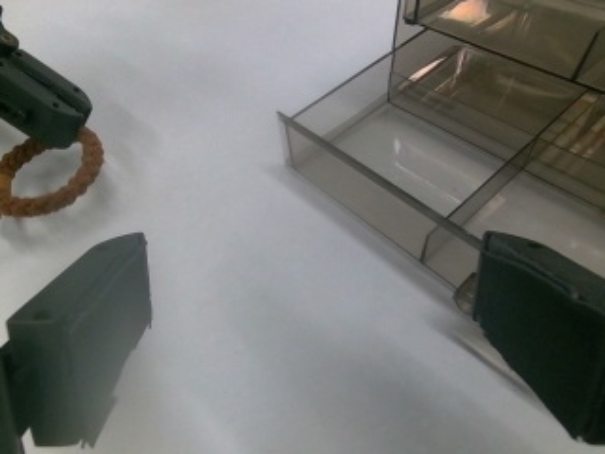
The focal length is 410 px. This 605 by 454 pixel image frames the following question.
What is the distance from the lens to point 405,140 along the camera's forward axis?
0.20m

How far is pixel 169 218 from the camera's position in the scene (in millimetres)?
178

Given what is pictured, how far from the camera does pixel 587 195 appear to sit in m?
0.17

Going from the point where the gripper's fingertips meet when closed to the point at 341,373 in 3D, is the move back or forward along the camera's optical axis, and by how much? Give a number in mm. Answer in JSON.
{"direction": "forward", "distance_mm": 20}

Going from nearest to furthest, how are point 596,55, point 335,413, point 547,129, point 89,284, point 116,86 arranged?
point 89,284, point 335,413, point 596,55, point 547,129, point 116,86

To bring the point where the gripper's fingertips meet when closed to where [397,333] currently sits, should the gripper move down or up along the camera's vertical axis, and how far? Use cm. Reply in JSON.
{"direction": "down", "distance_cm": 2.9}

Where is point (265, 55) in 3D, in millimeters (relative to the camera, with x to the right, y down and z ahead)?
(-24, -108, 257)

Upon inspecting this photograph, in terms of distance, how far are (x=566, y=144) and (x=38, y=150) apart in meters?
0.23

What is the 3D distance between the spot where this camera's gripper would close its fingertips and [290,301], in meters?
0.04

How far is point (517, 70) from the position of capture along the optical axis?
0.552 ft

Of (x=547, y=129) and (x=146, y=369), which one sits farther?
(x=547, y=129)

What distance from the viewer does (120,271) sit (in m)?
0.08

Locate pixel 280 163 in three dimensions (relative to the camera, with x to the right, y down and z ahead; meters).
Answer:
(-0.011, -0.030, 0.195)

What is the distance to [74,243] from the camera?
17.3 centimetres

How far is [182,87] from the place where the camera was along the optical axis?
0.24 m

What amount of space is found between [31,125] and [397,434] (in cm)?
18.9

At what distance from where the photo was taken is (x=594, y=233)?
0.520 ft

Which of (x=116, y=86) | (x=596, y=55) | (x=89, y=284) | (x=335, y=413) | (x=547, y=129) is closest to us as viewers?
(x=89, y=284)

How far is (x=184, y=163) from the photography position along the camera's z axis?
20.0 cm

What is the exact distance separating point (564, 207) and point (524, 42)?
0.07 m

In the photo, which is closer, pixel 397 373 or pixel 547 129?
pixel 397 373

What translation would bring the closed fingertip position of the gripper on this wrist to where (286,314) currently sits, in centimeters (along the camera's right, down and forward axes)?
(-0.7, 2.5, 3.3)

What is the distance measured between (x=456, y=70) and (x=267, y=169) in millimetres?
97

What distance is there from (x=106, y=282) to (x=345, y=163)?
0.333 feet

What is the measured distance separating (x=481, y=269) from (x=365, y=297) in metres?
0.06

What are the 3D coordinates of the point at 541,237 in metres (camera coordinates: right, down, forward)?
(0.089, 0.004, 0.159)

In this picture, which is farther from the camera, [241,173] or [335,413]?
[241,173]
